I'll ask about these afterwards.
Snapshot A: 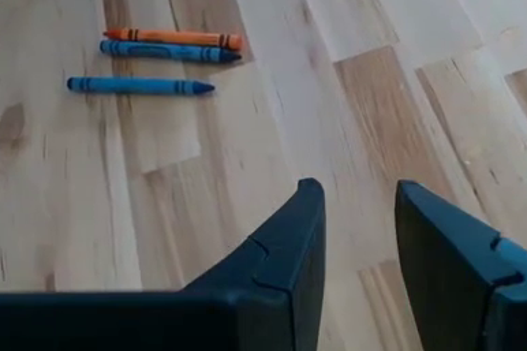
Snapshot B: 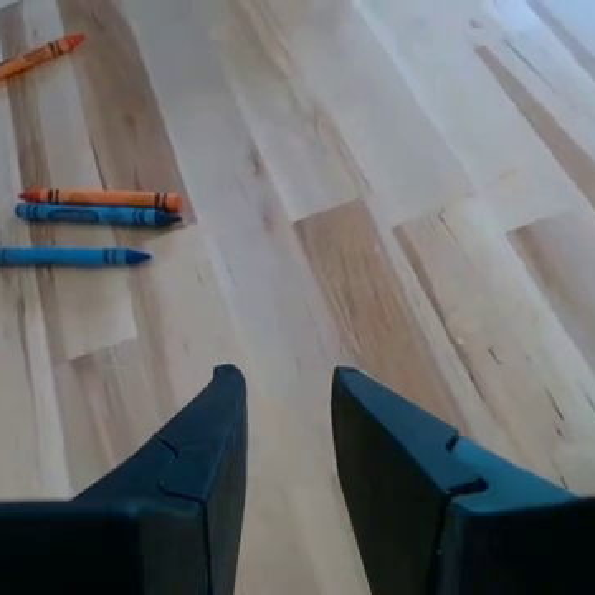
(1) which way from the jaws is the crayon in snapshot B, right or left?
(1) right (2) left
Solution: 2
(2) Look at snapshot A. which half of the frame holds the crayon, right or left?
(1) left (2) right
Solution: 1
